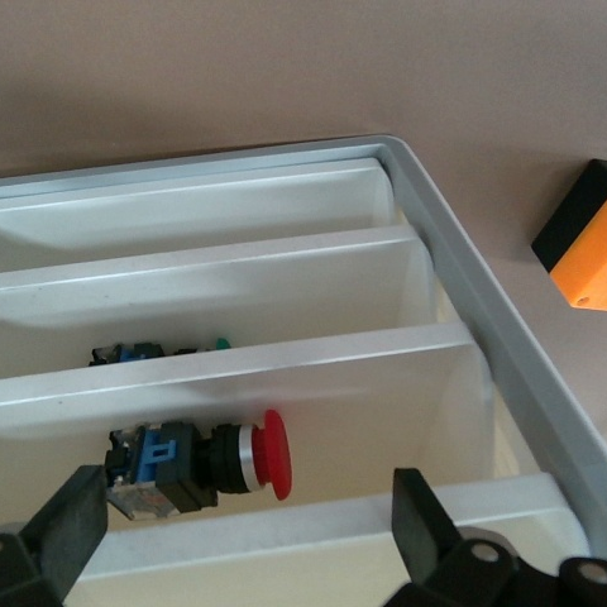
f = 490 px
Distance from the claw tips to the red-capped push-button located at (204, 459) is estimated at 5 centimeters.
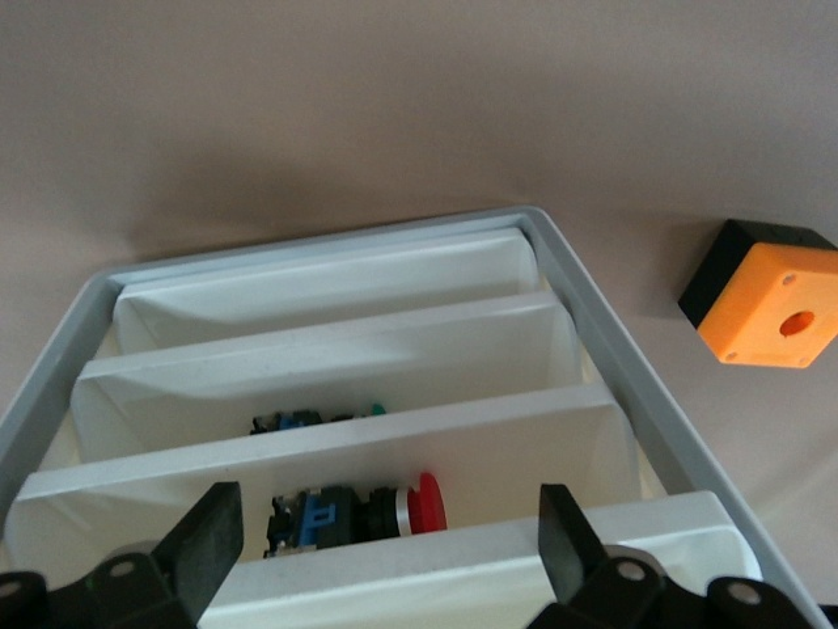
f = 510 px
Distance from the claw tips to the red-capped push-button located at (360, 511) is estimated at 7 centimeters.
